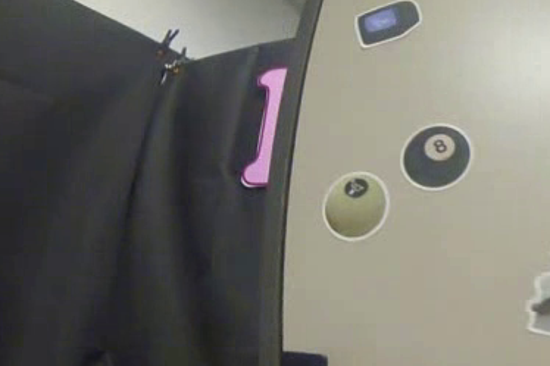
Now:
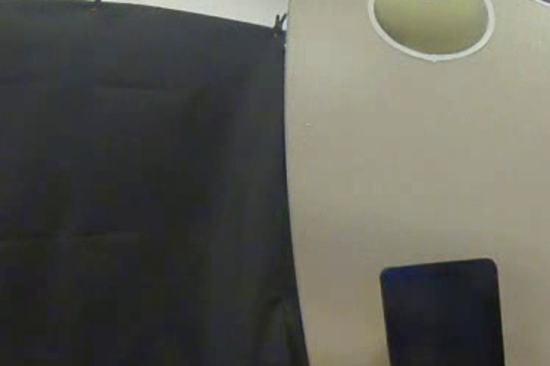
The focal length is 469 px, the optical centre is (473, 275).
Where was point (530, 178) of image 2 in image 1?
[384, 315]
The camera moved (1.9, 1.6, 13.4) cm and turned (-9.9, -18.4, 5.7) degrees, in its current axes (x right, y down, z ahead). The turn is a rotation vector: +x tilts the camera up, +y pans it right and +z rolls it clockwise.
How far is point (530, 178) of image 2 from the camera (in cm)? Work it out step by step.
Match in image 1: (384, 315)
Lens distortion: too large to triangulate
Depth by eye ~ 15.3 cm
